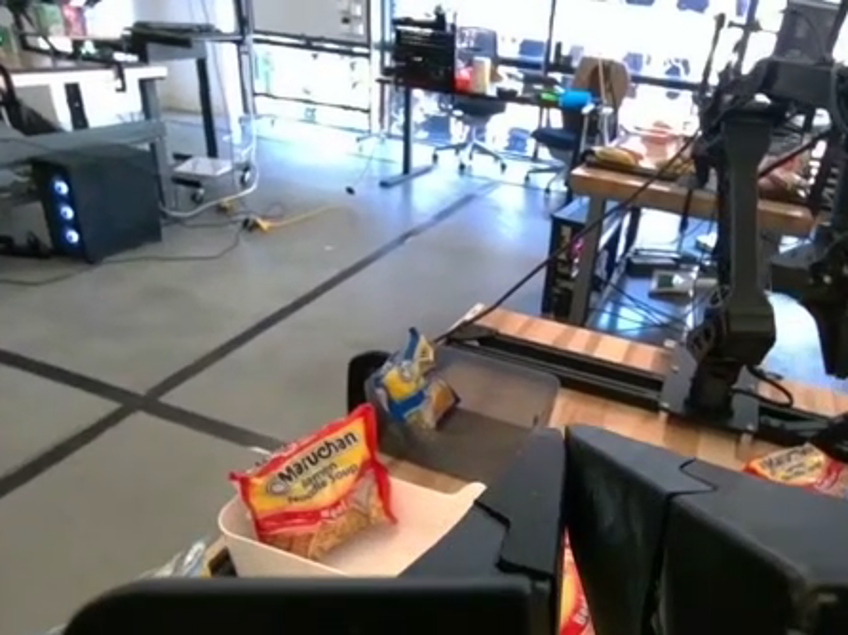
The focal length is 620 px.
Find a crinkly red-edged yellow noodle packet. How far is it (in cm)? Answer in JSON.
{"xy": [314, 493], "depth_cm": 52.4}
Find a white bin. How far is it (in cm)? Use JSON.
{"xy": [386, 548], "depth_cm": 56.7}
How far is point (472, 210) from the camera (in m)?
4.340
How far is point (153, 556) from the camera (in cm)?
151.8
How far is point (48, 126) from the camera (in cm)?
285.1
